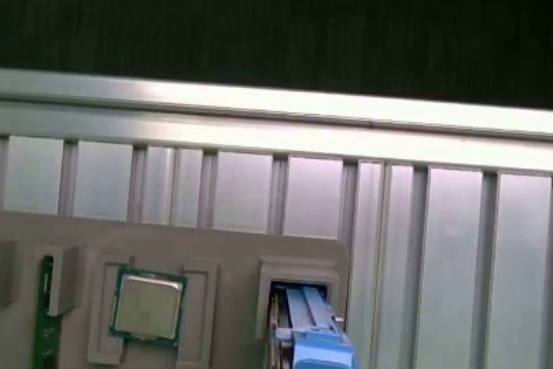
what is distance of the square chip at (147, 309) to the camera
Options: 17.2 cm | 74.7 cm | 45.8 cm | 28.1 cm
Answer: 28.1 cm
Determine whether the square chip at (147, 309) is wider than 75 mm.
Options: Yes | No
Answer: No
